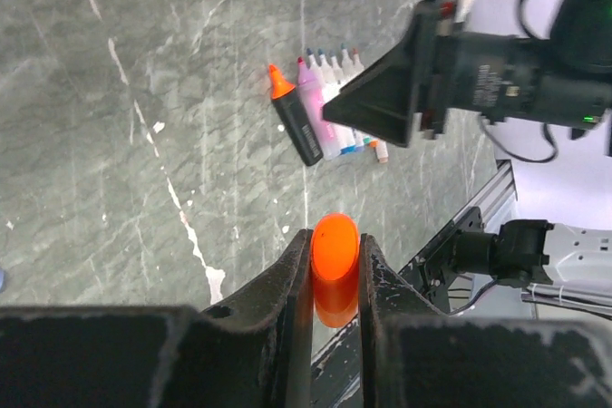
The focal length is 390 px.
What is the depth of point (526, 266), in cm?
50.2
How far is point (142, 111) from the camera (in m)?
0.274
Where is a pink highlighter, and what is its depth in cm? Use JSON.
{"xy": [311, 95], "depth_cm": 37.9}
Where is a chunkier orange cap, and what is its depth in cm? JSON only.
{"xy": [282, 86], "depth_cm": 35.2}
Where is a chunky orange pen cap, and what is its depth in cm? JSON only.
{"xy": [335, 244], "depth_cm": 12.0}
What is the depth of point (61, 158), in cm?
23.8
